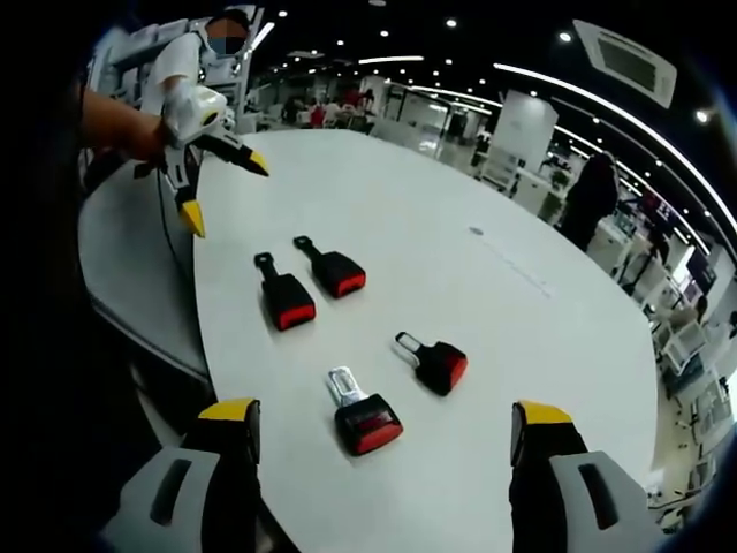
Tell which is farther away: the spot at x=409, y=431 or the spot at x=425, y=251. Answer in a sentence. Comparing the spot at x=425, y=251 and the spot at x=409, y=431, the more distant object is the spot at x=425, y=251.
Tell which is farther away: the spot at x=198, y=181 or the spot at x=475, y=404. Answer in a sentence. Comparing the spot at x=475, y=404 and the spot at x=198, y=181, the more distant object is the spot at x=198, y=181.
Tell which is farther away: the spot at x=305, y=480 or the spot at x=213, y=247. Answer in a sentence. Comparing the spot at x=213, y=247 and the spot at x=305, y=480, the more distant object is the spot at x=213, y=247.
